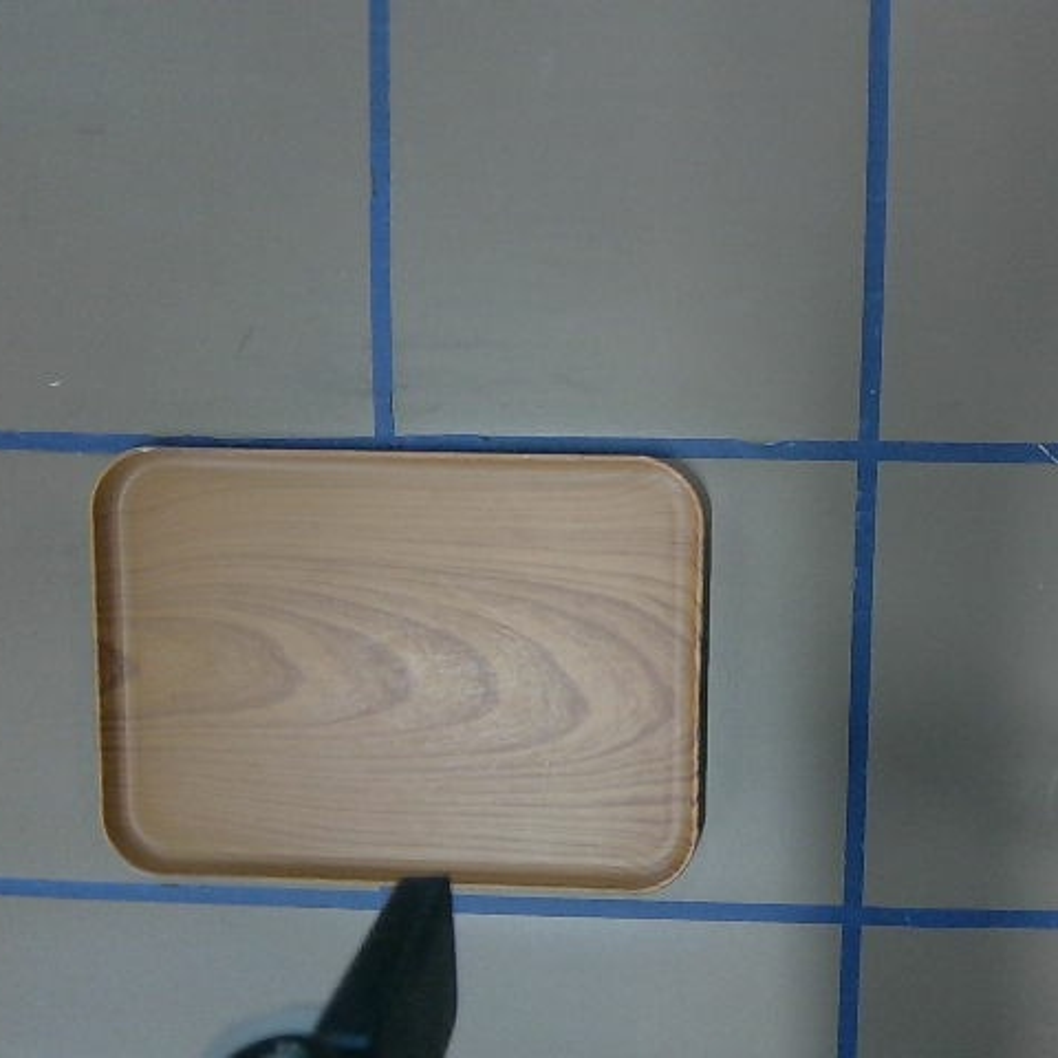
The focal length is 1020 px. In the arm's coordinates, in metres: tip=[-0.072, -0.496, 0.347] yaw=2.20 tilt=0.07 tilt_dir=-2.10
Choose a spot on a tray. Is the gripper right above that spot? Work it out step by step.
Tray: pixel (386, 662)
Spot straight below the gripper: (729, 612)
Gap right in the image ≈ -0.178 m
Gap up in the image ≈ -0.024 m
Image right, in the arm's axes = (cos(yaw), sin(yaw)) = (cos(2.20), sin(2.20)) = (-0.589, 0.808)
Image up, in the arm's axes = (-sin(yaw), cos(yaw)) = (-0.808, -0.589)
Move = gap right · image right + gap up · image up = -0.178 · (-0.589, 0.808) + (-0.024) · (-0.808, -0.589) = (0.124, -0.130) m
New position = tip + move = (-0.072, -0.496) + (0.124, -0.130) = (0.052, -0.626) m
Length of the move = √(0.124² + (-0.130)²) = 0.180 m
Lined up (within 0.02 m)? 0.180 ≥ 0.02, so no
